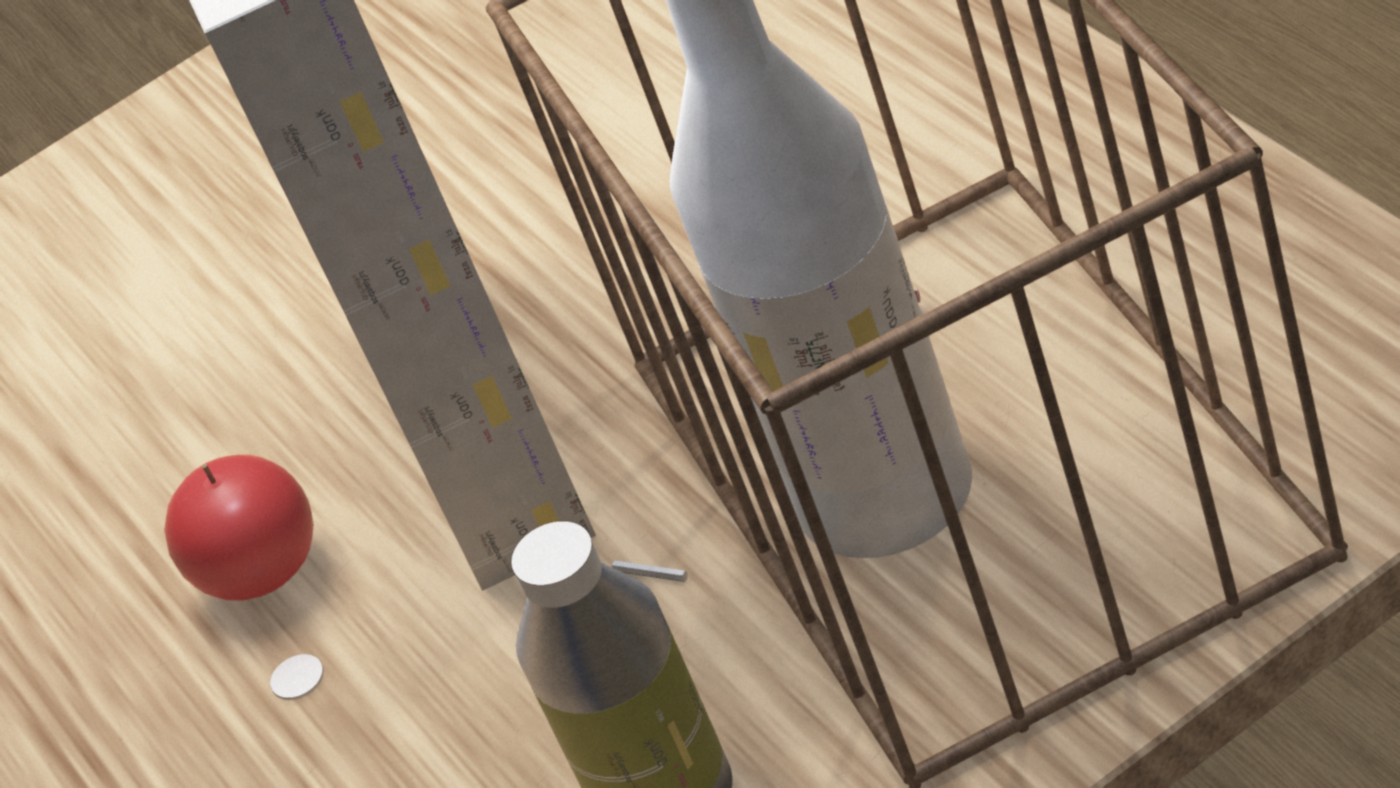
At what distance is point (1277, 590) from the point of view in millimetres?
1235

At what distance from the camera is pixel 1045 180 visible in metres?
1.392

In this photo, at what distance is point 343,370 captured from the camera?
1.492 m

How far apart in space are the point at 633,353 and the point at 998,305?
16.3 cm

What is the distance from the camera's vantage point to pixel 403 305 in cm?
125.9

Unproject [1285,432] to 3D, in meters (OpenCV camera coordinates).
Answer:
(0.237, 0.016, 1.298)

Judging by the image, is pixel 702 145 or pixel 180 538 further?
pixel 180 538

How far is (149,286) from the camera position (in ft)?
5.179

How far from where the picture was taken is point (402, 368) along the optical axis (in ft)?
4.190

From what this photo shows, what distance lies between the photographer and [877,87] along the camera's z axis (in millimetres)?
1388

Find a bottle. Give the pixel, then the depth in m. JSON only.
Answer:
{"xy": [609, 670], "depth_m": 1.169}

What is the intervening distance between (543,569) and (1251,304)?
1.196 ft

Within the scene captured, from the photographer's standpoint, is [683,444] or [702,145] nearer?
[702,145]

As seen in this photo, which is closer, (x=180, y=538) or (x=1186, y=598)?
(x=1186, y=598)

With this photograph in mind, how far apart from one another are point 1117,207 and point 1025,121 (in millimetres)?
77

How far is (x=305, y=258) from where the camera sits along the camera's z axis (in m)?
1.559

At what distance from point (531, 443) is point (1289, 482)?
308 millimetres

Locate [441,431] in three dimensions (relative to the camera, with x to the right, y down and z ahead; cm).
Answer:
(-10.5, 1.5, 130.3)
